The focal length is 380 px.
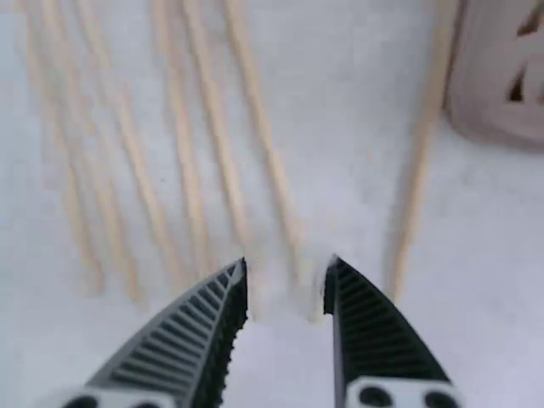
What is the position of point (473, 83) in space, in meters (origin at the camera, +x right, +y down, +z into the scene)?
(0.063, -0.038, 0.121)

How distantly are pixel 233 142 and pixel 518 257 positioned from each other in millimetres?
116

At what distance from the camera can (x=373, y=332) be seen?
0.094 metres

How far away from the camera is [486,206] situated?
142 mm

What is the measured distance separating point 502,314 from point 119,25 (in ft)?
0.587

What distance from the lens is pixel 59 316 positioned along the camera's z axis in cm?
16.2

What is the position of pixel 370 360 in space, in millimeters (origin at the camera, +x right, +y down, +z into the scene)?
(22, 35, 85)

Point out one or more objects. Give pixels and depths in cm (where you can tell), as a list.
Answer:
- basket (501, 76)
- single chopstick (421, 170): 14.0 cm
- loose chopsticks (183, 144): 14.2 cm

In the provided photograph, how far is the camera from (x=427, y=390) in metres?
0.075

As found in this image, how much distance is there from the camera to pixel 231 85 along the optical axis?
0.137 meters

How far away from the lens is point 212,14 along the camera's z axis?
13.2 centimetres

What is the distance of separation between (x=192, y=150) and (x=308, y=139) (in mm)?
43

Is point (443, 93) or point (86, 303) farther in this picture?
point (86, 303)

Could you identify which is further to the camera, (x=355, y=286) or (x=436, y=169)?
(x=436, y=169)

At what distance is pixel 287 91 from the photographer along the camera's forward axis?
136mm

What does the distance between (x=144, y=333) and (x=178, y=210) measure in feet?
0.205

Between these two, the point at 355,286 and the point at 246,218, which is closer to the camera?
the point at 355,286

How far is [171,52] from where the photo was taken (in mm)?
136
